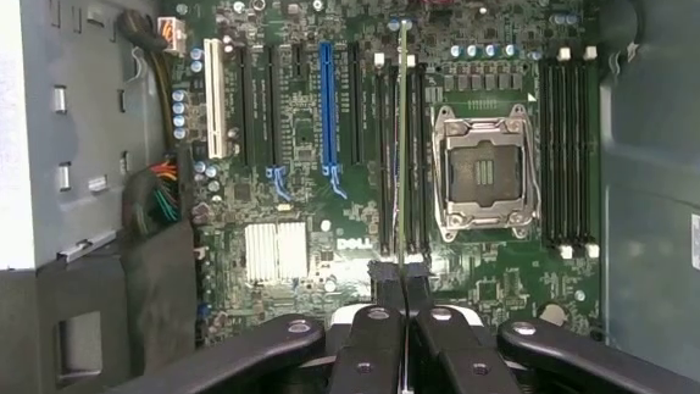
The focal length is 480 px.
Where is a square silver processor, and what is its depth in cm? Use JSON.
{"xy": [487, 188], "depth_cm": 36.3}
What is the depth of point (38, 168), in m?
0.22
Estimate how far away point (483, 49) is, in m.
0.36
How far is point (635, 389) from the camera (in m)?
0.08
